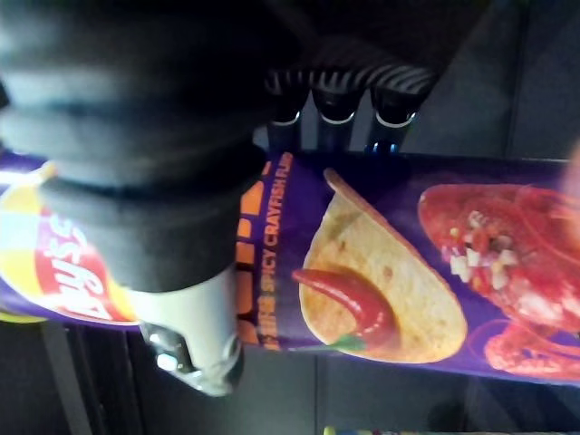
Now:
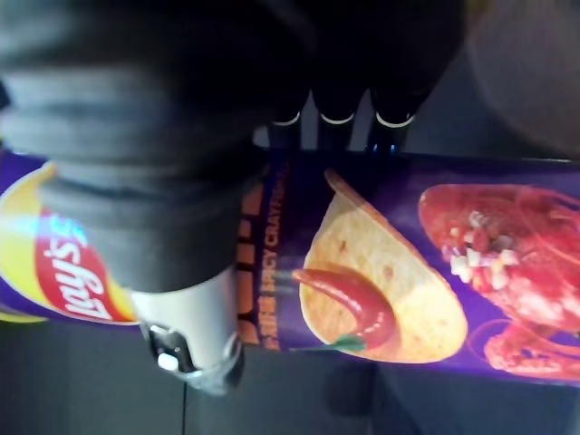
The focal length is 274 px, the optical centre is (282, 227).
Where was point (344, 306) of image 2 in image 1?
moved
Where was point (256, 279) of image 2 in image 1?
moved
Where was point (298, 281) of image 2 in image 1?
moved
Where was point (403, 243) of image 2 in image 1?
moved
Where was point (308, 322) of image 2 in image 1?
moved
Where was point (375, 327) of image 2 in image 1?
moved
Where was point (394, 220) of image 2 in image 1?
moved
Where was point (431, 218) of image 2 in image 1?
moved
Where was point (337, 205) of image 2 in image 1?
moved
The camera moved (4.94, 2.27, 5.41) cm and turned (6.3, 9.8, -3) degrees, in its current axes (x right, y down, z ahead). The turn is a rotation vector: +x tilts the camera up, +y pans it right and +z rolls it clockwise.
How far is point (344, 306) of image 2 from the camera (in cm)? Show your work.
In image 1: it moved, so can't triangulate
Depth ~ 7.9 cm
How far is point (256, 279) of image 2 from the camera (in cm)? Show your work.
In image 1: it moved, so can't triangulate
Depth ~ 8.1 cm
